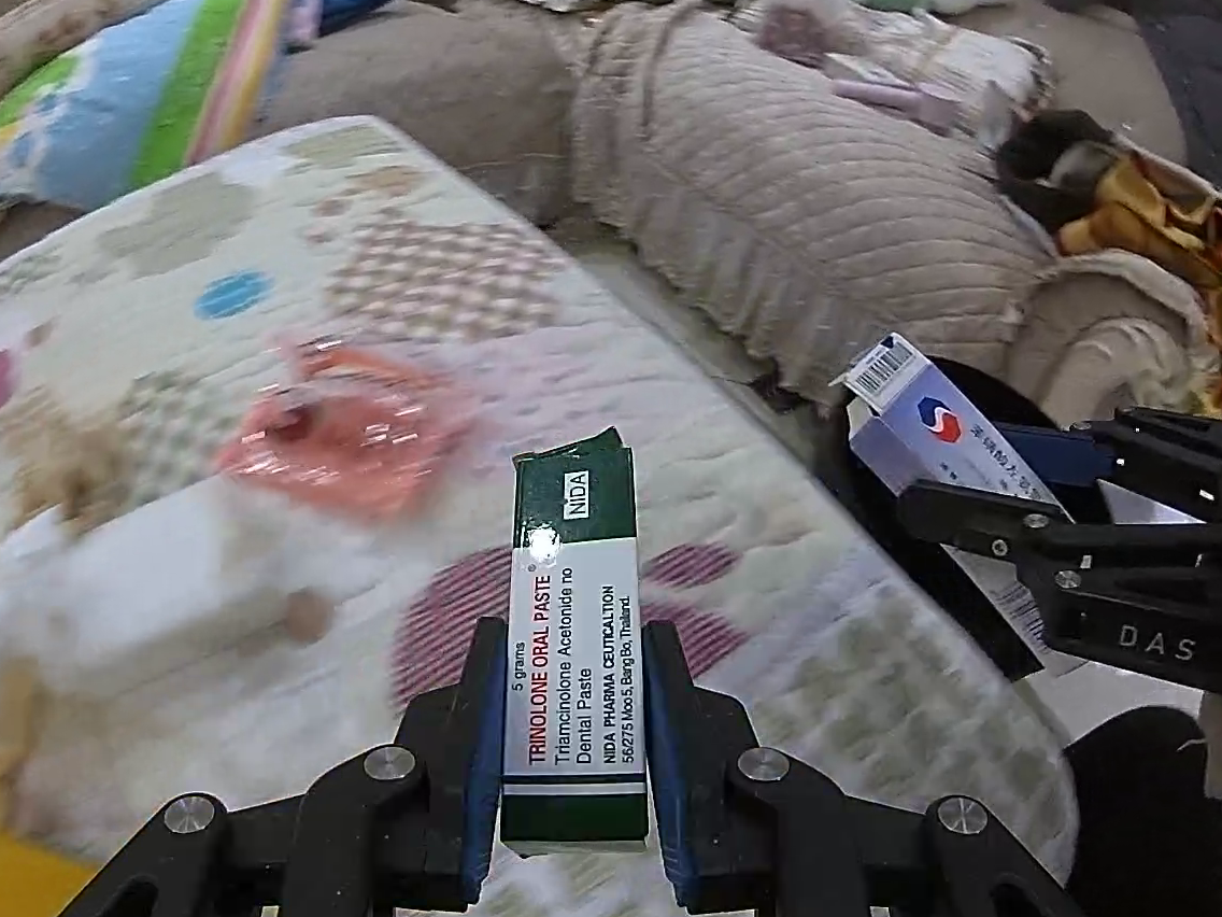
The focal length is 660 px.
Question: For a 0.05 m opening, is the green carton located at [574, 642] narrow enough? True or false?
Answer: True.

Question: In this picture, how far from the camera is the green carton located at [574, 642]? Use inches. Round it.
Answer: Approximately 4 in.

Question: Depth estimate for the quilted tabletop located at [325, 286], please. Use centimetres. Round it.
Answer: Approximately 33 cm.

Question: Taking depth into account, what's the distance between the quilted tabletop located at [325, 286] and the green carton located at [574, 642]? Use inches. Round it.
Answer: Approximately 11 in.

